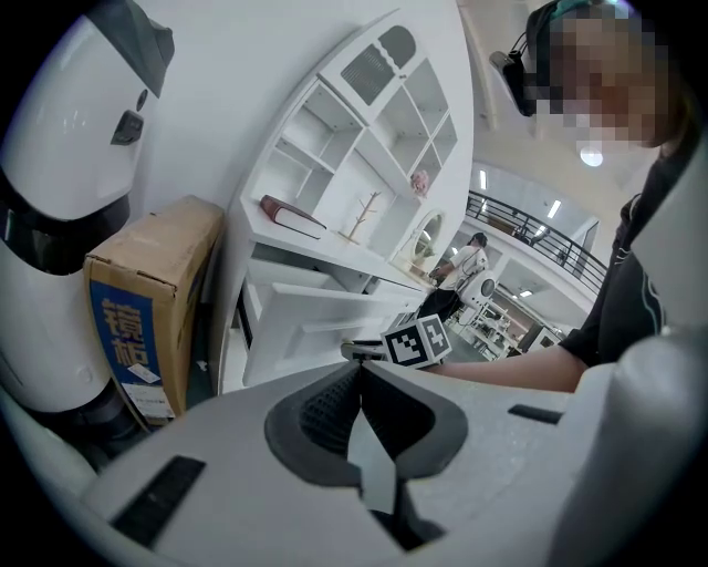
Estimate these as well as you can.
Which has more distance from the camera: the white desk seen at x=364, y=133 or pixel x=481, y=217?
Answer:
Pixel x=481, y=217
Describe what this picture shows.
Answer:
A fisheye view from a gripper shows white furniture with shelves and an open drawer, with a person close by on the right and another in the background of a large bright indoor space.
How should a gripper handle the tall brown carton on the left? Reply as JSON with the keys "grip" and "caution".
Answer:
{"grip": "Hold it firmly by opposite sides and keep it upright", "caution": "Avoid crushing the cardboard or tipping it over, as the contents may be fragile"}
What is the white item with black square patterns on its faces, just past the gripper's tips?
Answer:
It is a cube-shaped marker with black-and-white fiducial patterns.
